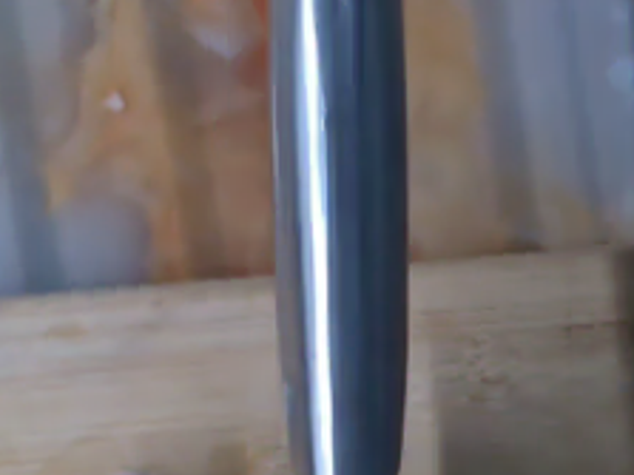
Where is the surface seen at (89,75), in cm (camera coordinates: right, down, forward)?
(-5.6, -4.0, 32.2)

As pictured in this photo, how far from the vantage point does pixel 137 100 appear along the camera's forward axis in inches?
12.69

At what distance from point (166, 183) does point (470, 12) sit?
0.286 ft

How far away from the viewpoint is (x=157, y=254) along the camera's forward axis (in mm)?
321

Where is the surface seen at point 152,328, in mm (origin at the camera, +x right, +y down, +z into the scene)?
(-39, 22, 304)

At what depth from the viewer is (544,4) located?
325 mm

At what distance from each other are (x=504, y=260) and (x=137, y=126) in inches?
3.79

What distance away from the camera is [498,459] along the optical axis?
30.4 centimetres

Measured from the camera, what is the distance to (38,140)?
1.055ft

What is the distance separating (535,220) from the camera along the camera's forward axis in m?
0.32

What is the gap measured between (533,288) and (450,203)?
3.2 centimetres

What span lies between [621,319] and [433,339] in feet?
0.15

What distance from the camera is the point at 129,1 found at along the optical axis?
1.060 ft

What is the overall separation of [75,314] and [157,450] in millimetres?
38

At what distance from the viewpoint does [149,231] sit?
32.1 centimetres

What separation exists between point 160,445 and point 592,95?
0.14 metres

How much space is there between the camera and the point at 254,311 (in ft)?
1.00

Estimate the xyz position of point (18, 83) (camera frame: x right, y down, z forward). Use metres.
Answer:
(-0.073, -0.037, 0.322)
